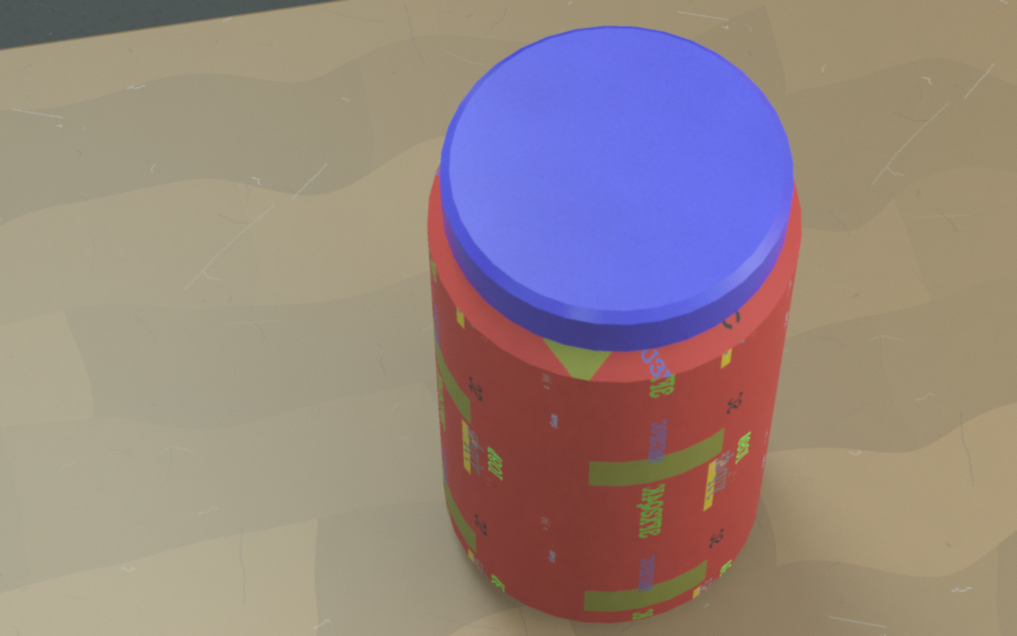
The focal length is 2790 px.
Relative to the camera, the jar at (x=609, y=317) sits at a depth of 21.5 inches.
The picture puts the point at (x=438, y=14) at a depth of 30.0 inches.
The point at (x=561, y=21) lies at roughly 29.9 inches from the camera.
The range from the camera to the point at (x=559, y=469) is 23.5 inches.
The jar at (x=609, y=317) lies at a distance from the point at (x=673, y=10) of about 9.2 inches.
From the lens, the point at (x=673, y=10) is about 30.0 inches away.
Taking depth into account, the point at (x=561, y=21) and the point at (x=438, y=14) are 1.3 inches apart.
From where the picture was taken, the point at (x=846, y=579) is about 26.7 inches away.
